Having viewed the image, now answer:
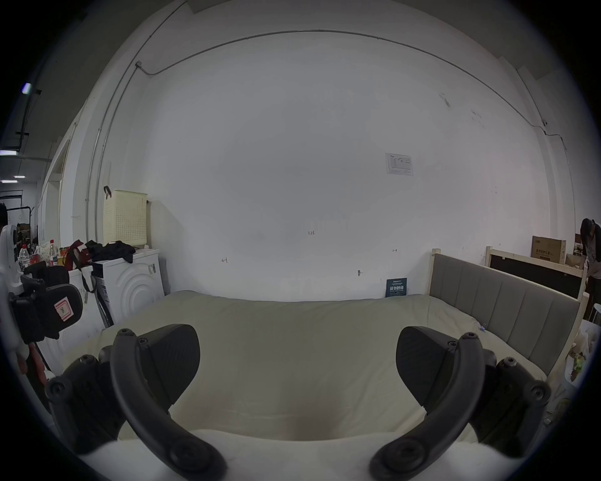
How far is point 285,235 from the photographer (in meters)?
1.21

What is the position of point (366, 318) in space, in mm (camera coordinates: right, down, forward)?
(368, 431, 888)

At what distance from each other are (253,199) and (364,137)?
0.93 metres

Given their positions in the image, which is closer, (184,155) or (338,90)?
(338,90)

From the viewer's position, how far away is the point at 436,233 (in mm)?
1144

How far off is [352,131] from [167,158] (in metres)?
1.58

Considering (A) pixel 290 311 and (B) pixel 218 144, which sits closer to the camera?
(A) pixel 290 311

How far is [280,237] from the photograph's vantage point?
3.964 feet

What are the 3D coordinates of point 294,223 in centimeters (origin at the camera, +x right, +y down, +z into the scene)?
(-4.0, -12.0, 119.6)

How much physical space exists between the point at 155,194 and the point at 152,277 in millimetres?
752

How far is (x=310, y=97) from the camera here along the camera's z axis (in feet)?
3.58

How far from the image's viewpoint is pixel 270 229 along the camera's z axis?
120.7 cm

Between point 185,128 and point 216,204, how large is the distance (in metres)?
0.83

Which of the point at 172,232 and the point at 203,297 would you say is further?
the point at 172,232

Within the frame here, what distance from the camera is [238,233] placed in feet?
4.01

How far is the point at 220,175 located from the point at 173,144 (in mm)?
669

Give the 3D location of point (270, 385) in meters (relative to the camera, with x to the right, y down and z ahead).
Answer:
(-0.098, 0.477, 0.453)

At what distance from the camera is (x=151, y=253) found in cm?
106.7

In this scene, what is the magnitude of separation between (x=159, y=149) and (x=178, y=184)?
51.4cm

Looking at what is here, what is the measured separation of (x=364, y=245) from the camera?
118.7 centimetres

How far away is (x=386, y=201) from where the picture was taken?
45.30 inches
